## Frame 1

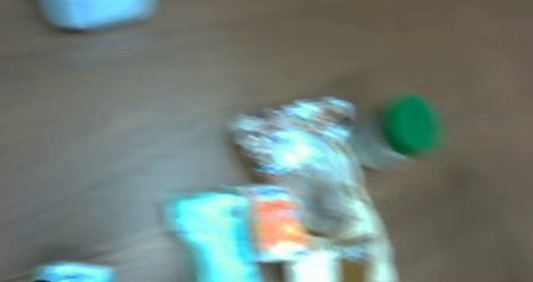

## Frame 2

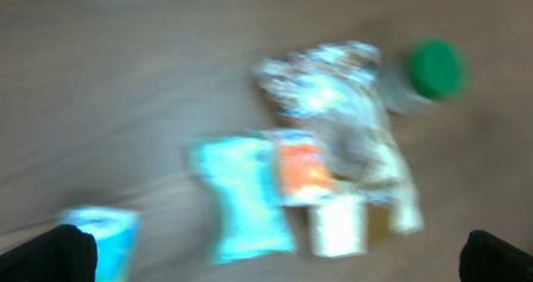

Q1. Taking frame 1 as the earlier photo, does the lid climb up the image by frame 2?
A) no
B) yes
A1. B

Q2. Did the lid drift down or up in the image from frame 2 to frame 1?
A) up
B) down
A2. B

